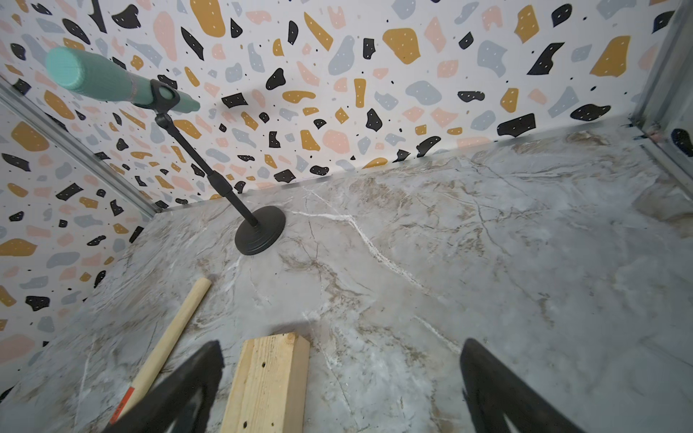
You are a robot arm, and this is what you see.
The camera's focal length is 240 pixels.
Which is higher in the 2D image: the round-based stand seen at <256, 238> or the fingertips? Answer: the round-based stand seen at <256, 238>
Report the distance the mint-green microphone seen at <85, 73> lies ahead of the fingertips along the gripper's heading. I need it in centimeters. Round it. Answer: 22 centimeters
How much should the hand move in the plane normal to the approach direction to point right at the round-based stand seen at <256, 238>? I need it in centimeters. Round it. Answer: left: 17 centimeters, then down: 17 centimeters
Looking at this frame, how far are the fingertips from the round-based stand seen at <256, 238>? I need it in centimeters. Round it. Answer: 42 centimeters
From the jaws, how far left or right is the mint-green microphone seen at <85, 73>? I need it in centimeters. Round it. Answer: left: 26 centimeters
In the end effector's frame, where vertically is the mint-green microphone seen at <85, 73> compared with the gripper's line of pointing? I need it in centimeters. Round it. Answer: up: 10 centimeters
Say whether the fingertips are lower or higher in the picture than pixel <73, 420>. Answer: higher
